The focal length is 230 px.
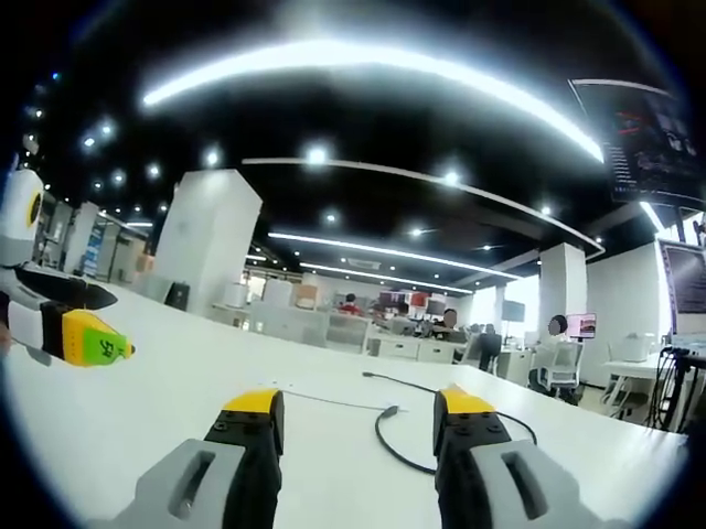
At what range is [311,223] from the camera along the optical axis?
498.1cm

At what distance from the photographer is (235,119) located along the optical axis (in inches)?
83.87

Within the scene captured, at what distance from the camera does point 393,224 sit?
4.39 meters

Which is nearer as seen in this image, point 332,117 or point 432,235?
point 332,117

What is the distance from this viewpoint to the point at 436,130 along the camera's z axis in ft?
6.70

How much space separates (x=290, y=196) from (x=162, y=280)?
314.1 cm

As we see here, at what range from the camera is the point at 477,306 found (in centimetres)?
558.4

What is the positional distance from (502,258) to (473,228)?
1729 millimetres

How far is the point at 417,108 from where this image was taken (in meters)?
1.81

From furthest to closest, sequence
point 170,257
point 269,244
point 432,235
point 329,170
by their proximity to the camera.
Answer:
point 269,244 → point 432,235 → point 329,170 → point 170,257

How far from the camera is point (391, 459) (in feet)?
0.72

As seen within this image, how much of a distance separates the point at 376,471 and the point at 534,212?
3.62m

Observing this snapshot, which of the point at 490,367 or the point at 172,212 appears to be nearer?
the point at 490,367

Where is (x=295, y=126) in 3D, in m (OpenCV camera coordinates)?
(-0.737, -1.838, 2.305)

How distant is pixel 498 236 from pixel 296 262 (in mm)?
4349

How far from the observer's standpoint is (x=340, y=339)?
2273mm

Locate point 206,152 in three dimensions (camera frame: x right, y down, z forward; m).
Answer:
(-2.377, -2.005, 2.742)

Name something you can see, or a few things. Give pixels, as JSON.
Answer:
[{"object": "data cable", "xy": [394, 451]}]
